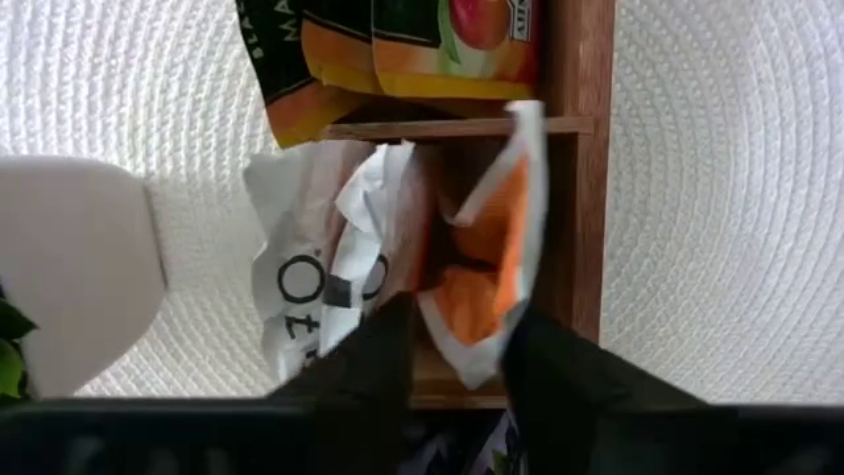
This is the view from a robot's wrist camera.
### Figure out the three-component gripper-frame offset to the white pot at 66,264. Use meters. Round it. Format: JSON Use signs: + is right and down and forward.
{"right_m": -0.10, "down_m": -0.01, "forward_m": 0.01}

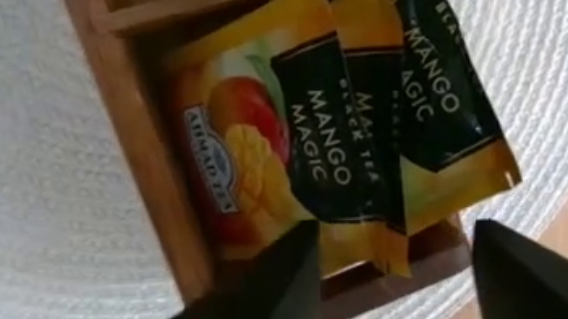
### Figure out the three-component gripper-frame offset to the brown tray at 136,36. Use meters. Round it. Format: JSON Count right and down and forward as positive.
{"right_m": -0.06, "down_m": -0.04, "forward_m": 0.03}

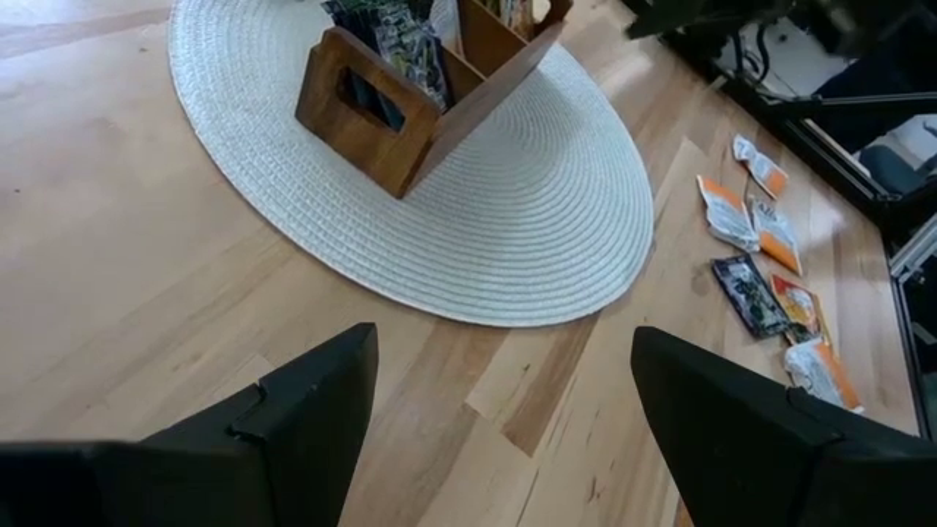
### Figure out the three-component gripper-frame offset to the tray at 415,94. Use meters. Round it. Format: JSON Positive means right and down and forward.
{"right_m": -0.04, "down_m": -0.06, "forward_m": 0.16}

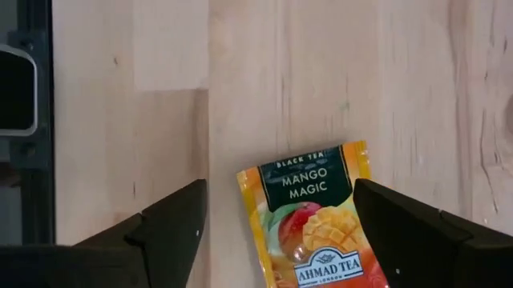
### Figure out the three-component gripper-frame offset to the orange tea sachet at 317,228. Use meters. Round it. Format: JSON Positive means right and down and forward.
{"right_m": 0.02, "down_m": 0.03, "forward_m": 0.01}

